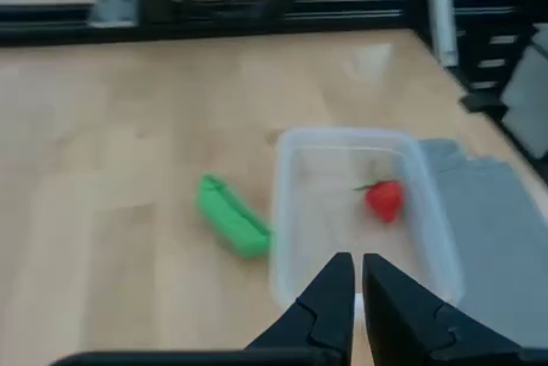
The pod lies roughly 20 cm from the fingertips.
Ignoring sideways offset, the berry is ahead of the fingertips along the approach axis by 21 cm.
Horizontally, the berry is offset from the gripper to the right.
